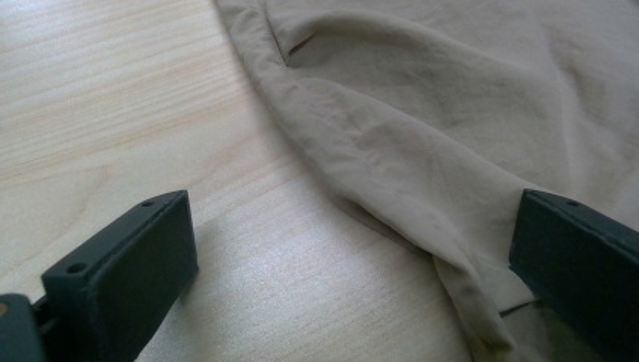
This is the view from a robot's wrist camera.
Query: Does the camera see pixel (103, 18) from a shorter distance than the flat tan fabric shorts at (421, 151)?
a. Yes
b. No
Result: b
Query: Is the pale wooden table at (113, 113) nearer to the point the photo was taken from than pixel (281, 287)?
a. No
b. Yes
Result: a
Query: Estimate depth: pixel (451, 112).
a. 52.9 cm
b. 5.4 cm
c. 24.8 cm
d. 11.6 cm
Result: d
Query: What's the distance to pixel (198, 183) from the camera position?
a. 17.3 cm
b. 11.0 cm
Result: b
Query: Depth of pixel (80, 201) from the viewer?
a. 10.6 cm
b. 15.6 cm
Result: a
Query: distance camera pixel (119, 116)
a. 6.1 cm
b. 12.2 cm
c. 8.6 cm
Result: b
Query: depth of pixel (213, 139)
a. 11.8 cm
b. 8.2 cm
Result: a
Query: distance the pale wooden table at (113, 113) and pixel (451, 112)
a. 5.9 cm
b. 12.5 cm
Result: b
